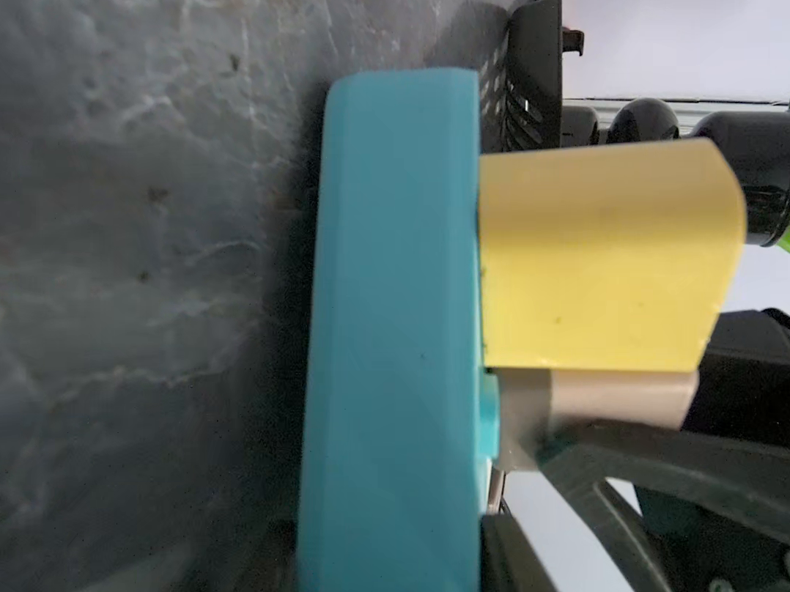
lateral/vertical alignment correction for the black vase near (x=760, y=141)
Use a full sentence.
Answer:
Lining the jaws up with the black vase near (x=760, y=141) requires a translation of 25.4 centimetres right and 0.9 centimetres up.
